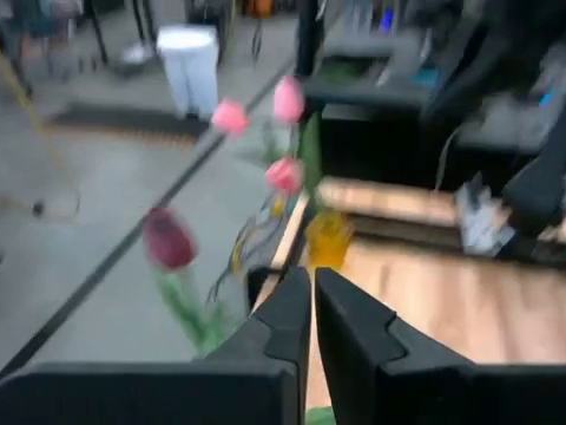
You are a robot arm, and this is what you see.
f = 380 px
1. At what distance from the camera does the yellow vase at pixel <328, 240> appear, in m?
0.61 m
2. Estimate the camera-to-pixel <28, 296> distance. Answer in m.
1.72 m
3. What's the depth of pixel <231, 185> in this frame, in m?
2.41 m
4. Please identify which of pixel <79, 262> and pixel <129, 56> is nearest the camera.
pixel <79, 262>
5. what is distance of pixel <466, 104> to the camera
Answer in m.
0.31 m
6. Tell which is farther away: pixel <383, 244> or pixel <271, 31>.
pixel <271, 31>
